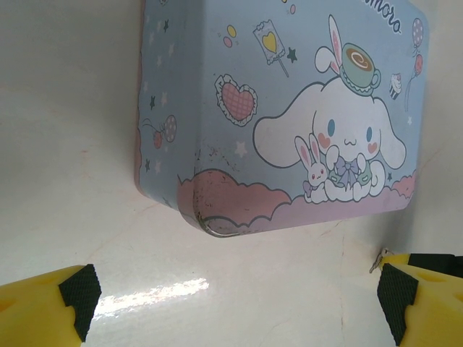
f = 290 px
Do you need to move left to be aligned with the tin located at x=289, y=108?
No.

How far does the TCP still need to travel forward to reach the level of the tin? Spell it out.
Five centimetres.

